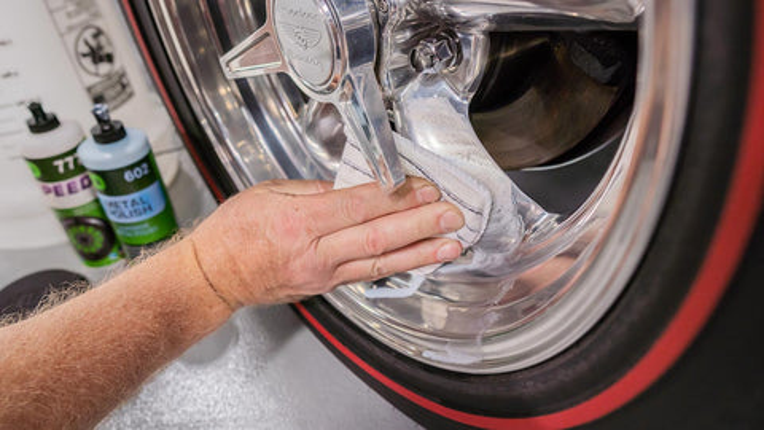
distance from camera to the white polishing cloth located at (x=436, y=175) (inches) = 25.4
